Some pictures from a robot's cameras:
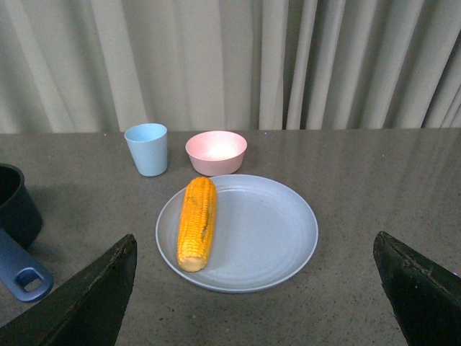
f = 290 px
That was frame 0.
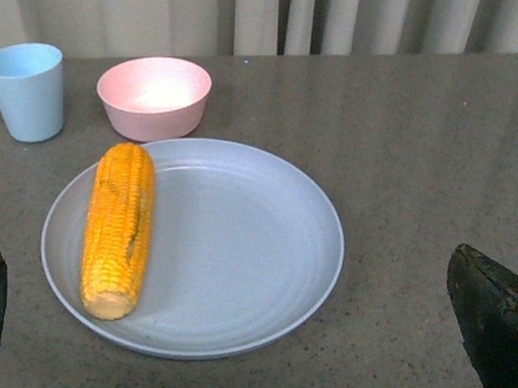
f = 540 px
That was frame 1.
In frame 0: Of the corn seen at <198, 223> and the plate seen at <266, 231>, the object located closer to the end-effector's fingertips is the corn.
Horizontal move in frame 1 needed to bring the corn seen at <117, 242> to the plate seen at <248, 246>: right.
